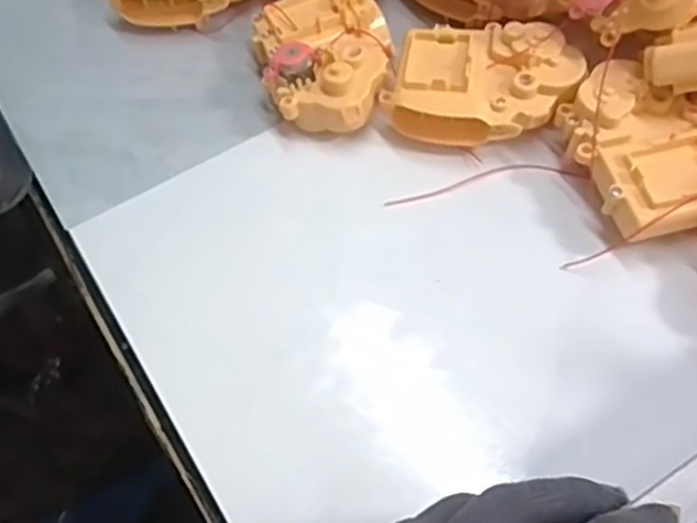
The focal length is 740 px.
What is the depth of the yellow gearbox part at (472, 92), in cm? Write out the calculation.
Endpoints: (383, 92), (581, 82)
True size ≈ 10.8 cm
Apparent size = √((581 - 383)² + (92 - 82)²) = 198 px
Depth = focal length · true size / apparent size = 740 · 10.8 / 198 = 40.4 cm
